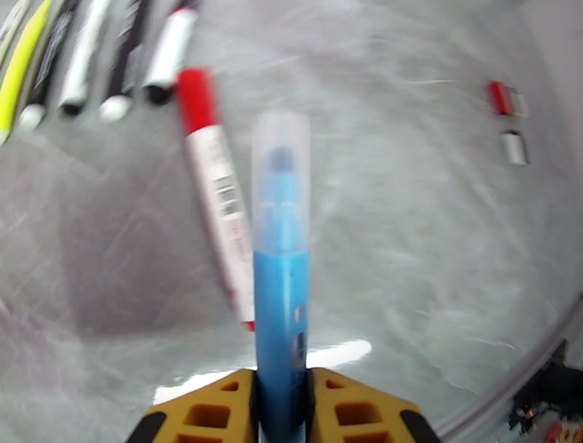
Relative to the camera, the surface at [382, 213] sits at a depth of 7.5 in.
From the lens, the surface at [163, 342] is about 5.8 in away.
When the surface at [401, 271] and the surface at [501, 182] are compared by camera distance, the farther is the surface at [501, 182].
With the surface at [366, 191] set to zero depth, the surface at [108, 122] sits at -1.8 in.
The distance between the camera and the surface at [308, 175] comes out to 6.9 in.
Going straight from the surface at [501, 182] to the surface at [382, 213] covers 6.3 in.
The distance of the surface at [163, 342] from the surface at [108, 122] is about 5.0 in.
